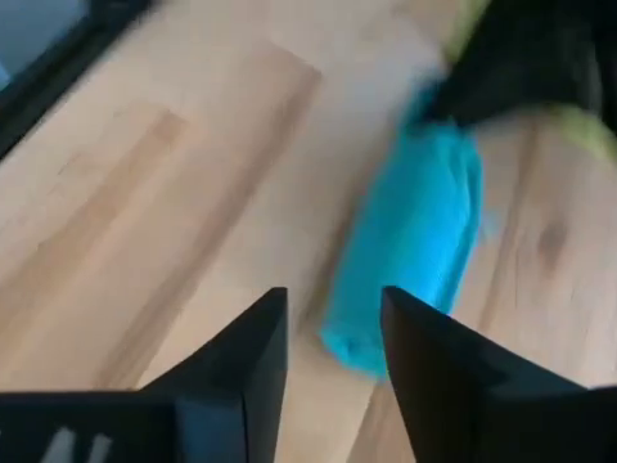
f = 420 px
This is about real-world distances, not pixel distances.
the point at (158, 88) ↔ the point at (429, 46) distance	0.17 m
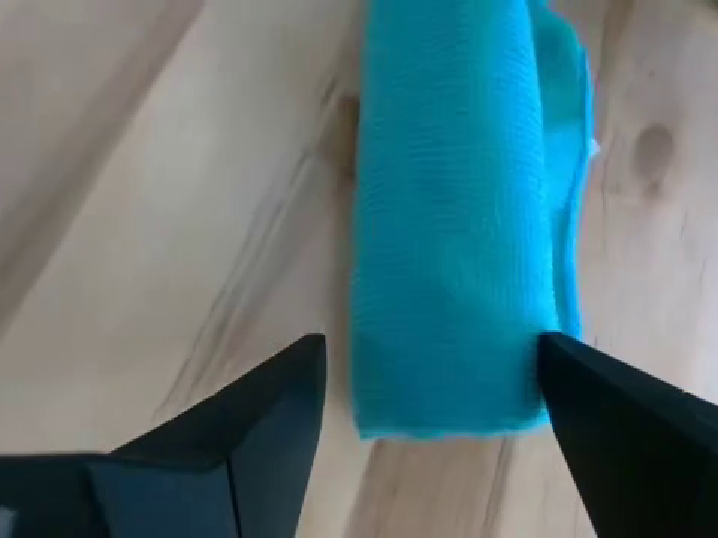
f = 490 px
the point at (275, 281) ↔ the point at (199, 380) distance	0.03 m
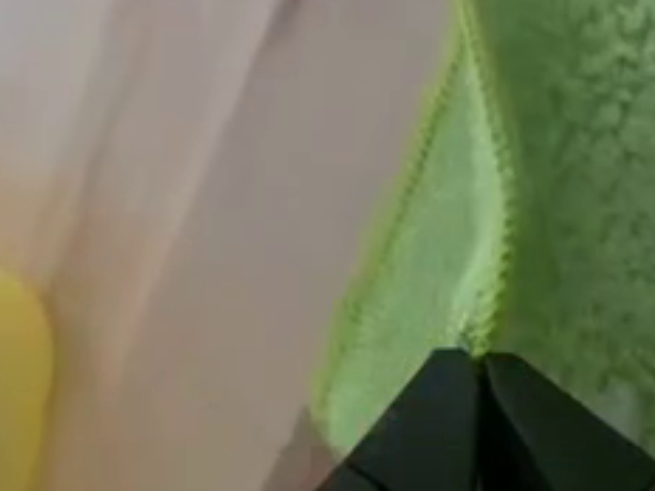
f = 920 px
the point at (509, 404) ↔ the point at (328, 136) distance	0.08 m
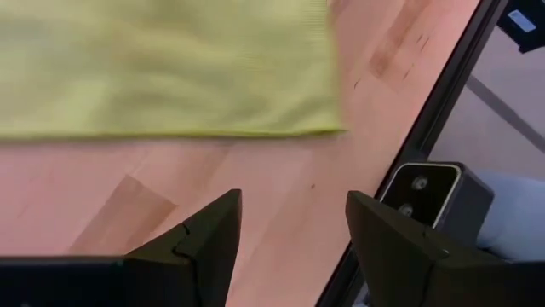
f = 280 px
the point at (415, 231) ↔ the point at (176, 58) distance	0.14 m
